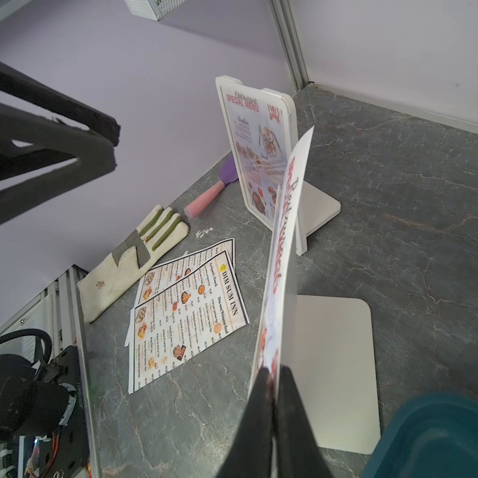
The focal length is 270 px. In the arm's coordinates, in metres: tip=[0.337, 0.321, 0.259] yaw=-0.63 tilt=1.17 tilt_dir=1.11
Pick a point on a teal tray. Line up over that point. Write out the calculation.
Teal tray: at (445, 437)
Where the gripper would land: (358, 435)
Gap right in the image ≈ 0.078 m
Gap up in the image ≈ -0.002 m
Image right, in the arm's axes = (cos(yaw), sin(yaw)) = (cos(-0.63), sin(-0.63)) = (0.808, -0.589)
Image up, in the arm's axes = (-sin(yaw), cos(yaw)) = (0.589, 0.808)
Move = gap right · image right + gap up · image up = 0.078 · (0.808, -0.589) + (-0.002) · (0.589, 0.808) = (0.062, -0.048) m
Target = tip + move = (0.337, 0.321) + (0.062, -0.048) = (0.399, 0.273) m
Distance to move = √(0.062² + (-0.048)²) = 0.078 m
Already lined up (within 0.02 m)? 0.078 ≥ 0.02, so no
